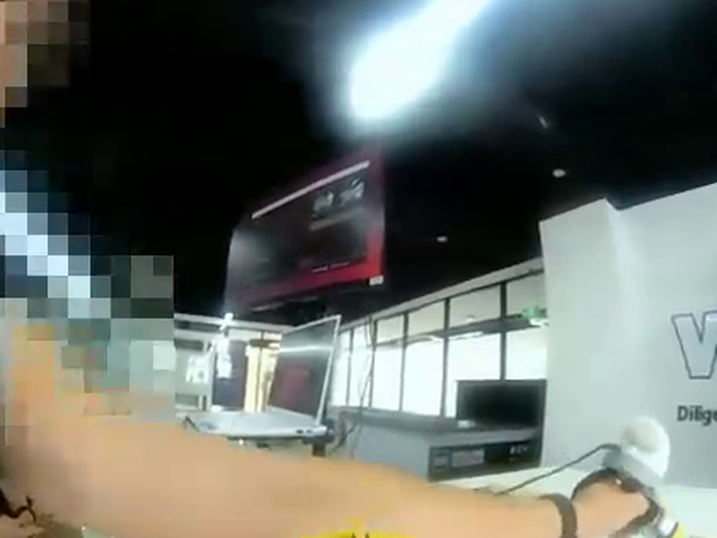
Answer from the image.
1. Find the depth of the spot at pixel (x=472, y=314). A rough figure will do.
around 436 centimeters
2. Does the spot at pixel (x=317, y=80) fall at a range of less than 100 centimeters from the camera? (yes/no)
no
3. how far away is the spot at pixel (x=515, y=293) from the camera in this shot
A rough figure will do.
around 388 centimeters
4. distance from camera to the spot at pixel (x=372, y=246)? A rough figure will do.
around 75 centimeters
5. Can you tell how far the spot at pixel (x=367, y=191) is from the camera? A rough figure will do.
around 80 centimeters
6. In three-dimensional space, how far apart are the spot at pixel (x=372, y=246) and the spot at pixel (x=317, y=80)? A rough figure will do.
around 172 centimeters
